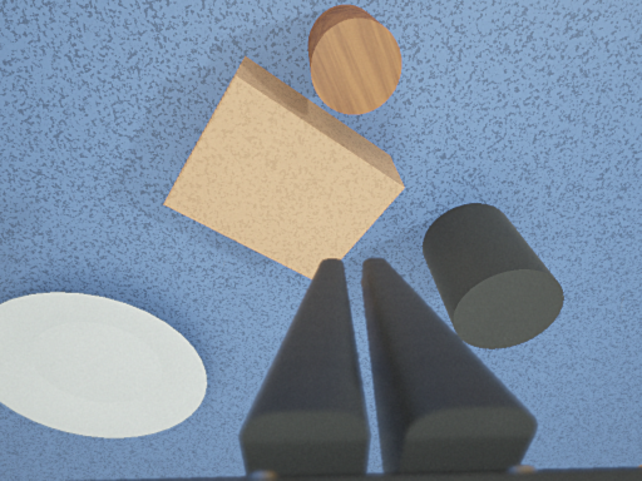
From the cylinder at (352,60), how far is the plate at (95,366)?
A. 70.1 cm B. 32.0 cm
B.
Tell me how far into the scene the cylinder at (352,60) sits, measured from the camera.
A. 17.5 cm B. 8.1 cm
A.
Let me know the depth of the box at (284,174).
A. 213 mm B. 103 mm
A.
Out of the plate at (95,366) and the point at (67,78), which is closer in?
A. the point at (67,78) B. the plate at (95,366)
A.
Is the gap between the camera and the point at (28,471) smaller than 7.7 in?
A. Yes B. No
B.
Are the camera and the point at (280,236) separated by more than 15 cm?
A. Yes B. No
A.
